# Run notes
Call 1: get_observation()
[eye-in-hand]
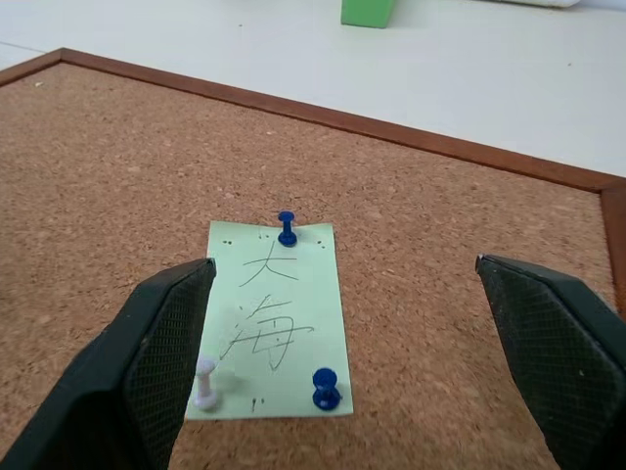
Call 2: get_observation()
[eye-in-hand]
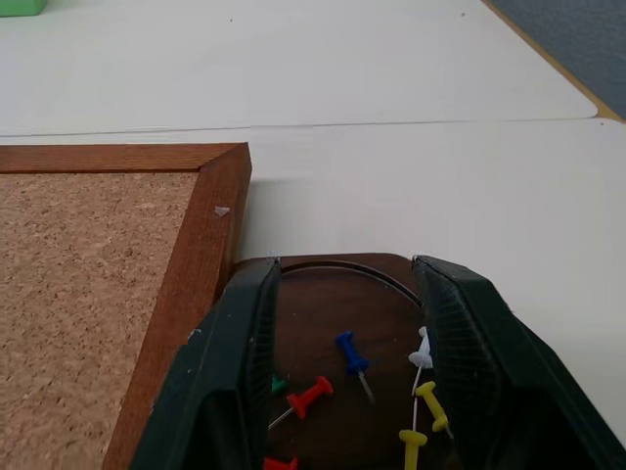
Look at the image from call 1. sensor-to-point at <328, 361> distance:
11.9 cm
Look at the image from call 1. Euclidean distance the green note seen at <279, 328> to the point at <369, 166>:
10.3 cm
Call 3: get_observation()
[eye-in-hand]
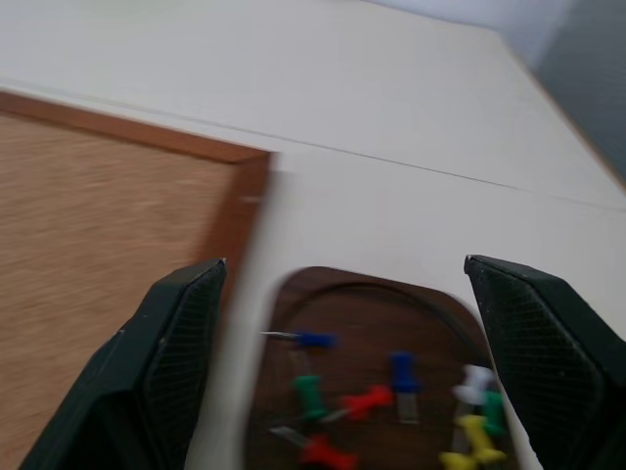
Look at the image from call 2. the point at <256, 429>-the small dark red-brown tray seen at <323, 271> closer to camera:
The point at <256, 429>
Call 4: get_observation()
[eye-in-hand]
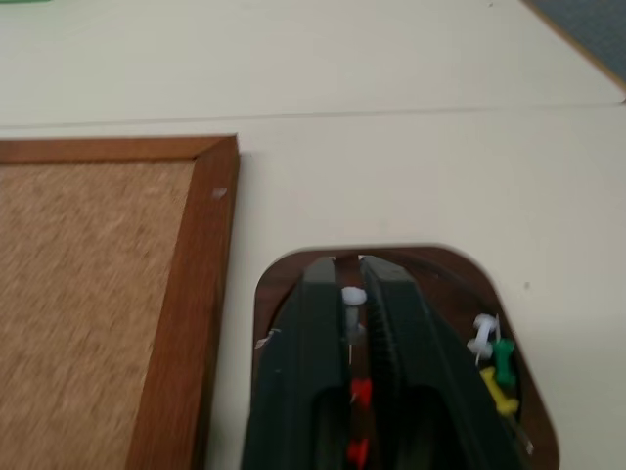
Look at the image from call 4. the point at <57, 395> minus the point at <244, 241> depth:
-5.4 cm
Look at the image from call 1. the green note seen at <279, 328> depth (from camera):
12.7 cm
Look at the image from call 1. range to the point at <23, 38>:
33.9 cm
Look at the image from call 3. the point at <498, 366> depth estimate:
8.6 cm
